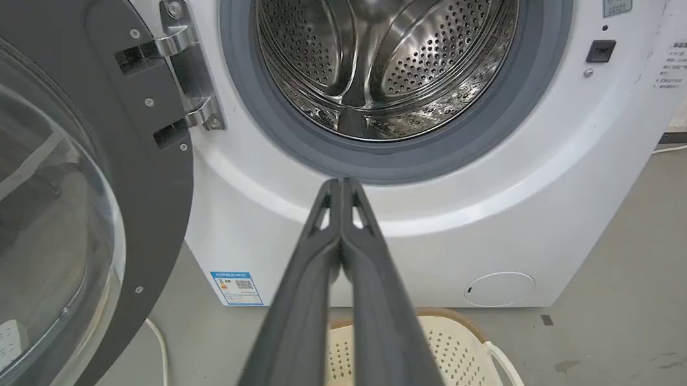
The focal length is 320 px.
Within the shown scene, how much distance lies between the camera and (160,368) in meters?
0.579

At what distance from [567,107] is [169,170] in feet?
1.429

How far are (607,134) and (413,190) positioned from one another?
22.8 centimetres

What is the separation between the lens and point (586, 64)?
313 mm

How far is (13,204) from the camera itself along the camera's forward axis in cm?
24.9

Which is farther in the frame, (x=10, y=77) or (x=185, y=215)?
(x=185, y=215)

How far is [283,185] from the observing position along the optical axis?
44.3cm

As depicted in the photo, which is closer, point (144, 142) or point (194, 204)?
point (144, 142)

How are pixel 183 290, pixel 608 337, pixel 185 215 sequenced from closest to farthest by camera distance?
1. pixel 185 215
2. pixel 608 337
3. pixel 183 290

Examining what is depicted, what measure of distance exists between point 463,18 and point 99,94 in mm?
676

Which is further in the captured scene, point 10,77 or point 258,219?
point 258,219

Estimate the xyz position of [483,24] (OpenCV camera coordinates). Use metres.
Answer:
(0.299, -0.362, 0.663)

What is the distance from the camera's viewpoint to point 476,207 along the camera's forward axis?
1.429 ft

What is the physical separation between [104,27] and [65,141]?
0.095m

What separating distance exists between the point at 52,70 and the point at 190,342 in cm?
54.2

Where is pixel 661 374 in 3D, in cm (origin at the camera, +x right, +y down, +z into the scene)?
(54.2, 31.1, 50.0)

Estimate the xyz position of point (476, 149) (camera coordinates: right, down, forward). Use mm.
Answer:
(163, -54, 383)

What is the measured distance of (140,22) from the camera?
0.268 meters

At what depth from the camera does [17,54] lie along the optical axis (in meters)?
0.209

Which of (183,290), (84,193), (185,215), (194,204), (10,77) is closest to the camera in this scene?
(10,77)

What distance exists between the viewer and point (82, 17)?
0.234 m

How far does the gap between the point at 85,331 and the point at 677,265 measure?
101.4 cm

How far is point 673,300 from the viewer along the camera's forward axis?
59.2cm
